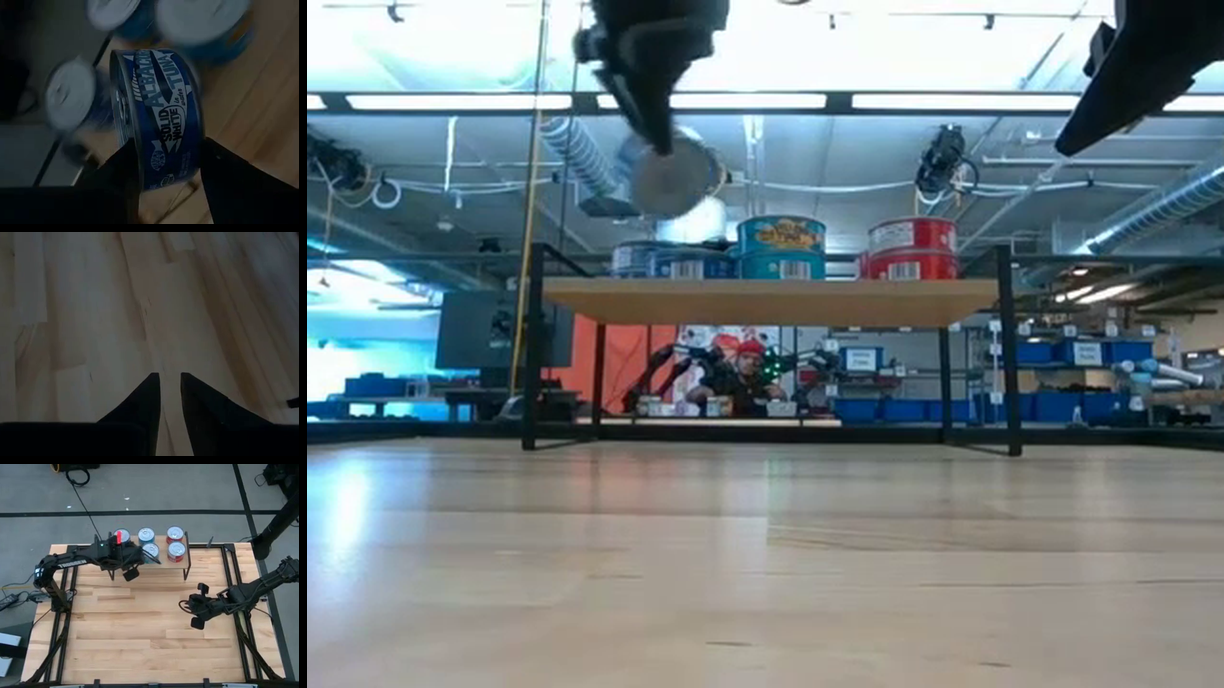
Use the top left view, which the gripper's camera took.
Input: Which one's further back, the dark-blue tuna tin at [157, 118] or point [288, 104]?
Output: Point [288, 104].
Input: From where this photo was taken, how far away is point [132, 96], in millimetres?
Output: 86 mm.
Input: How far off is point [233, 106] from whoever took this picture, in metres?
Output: 0.332 m.
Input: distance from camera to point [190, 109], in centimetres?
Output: 9.0 cm.
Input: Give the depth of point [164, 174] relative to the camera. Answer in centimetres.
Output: 9.2 cm.
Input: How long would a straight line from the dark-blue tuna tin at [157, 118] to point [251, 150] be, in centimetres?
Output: 28.2 cm.
